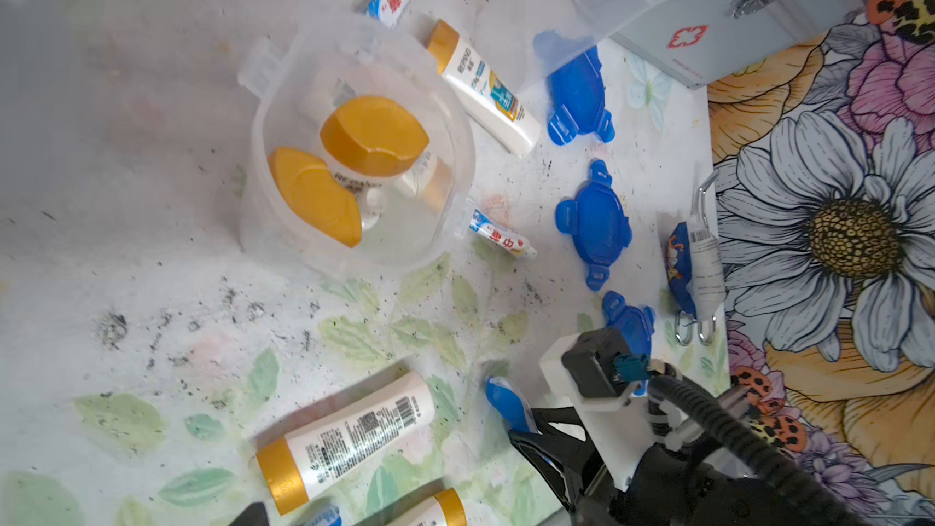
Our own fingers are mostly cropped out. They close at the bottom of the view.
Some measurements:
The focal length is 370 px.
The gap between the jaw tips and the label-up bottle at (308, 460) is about 14.7 cm.
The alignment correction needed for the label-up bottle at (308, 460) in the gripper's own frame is 7.1 cm left and 8.3 cm down.
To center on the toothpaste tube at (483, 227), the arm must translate right.
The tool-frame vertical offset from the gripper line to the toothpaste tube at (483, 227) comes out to 1.4 cm up.
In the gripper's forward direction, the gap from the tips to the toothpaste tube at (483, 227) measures 23.5 cm.
